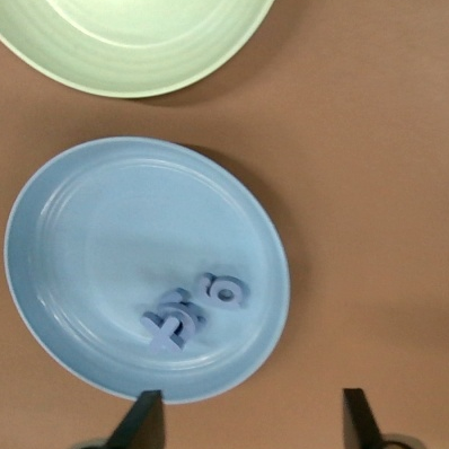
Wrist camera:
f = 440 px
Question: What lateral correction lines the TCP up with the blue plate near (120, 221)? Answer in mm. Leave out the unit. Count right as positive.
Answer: -101

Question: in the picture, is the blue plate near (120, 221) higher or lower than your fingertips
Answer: higher

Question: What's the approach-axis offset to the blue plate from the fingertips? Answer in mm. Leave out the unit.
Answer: 149

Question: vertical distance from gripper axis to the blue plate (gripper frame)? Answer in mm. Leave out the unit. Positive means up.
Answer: +60

